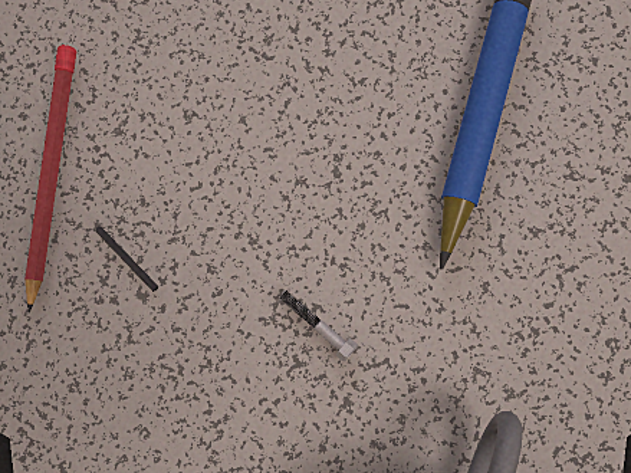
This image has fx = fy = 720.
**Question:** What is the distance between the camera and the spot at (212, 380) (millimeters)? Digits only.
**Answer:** 353

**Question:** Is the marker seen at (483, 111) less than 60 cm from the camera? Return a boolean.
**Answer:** true

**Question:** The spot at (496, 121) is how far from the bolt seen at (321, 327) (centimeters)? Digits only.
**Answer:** 13

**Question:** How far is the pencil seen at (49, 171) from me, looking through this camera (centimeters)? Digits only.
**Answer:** 37

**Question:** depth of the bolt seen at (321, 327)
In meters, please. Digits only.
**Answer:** 0.34

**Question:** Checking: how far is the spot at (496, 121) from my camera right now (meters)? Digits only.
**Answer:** 0.34

